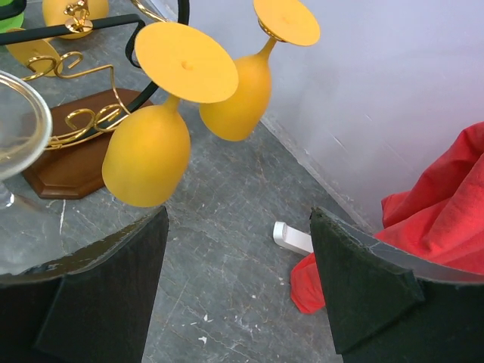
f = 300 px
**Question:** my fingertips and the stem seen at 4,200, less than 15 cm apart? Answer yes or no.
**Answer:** No

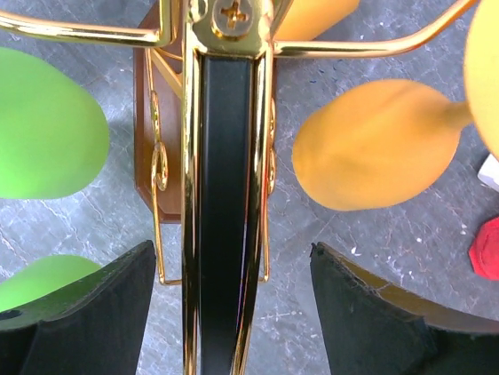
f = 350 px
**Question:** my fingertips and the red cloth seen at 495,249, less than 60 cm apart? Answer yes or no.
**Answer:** Yes

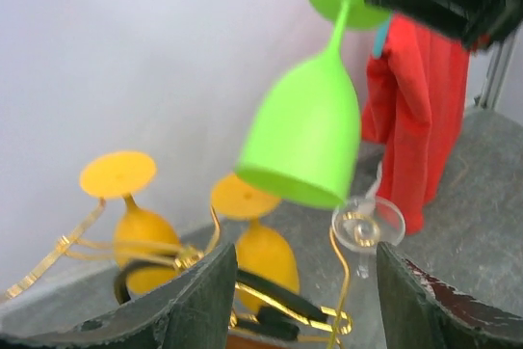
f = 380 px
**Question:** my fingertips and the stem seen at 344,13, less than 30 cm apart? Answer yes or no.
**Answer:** Yes

